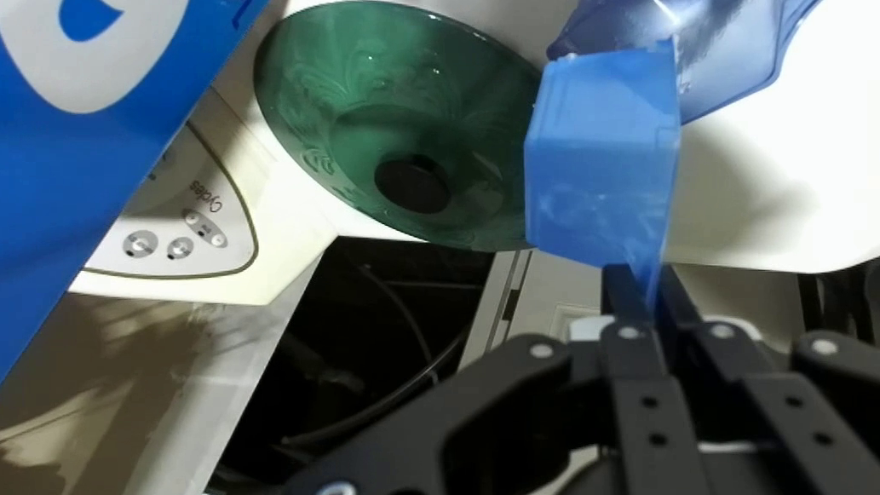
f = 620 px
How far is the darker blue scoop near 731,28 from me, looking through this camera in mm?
221
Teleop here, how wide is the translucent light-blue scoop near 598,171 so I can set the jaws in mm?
39
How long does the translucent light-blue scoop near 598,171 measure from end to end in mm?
62
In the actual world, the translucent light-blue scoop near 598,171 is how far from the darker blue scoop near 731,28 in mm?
100
